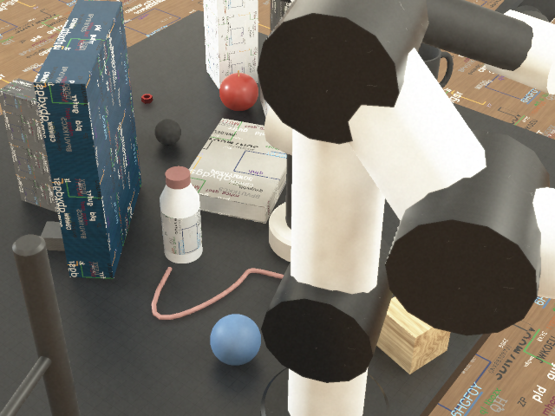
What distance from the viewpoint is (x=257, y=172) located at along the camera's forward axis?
1220mm

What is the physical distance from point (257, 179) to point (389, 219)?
19.0 cm

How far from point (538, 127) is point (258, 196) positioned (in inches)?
62.20

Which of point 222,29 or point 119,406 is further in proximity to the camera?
point 222,29

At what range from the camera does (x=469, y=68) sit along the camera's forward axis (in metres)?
2.80

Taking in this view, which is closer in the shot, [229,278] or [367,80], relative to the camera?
[367,80]

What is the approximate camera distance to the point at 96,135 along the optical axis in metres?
0.97

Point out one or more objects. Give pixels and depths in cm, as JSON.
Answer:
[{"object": "ball", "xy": [167, 132], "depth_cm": 129.2}, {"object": "box", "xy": [90, 136], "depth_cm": 95.5}]

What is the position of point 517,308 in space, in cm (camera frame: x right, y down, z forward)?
(16.0, 6.7, 58.1)

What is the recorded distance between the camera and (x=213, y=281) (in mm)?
1087

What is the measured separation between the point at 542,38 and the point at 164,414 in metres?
0.61

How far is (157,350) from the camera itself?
1.00m

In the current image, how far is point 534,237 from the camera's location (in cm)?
57.6

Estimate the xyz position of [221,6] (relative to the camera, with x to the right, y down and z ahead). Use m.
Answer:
(-0.087, -0.313, 1.355)

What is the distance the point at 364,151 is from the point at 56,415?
27.4 cm

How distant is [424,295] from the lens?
0.60 metres

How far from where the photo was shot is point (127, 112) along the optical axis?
3.707 feet

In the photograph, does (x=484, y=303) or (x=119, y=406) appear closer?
(x=484, y=303)
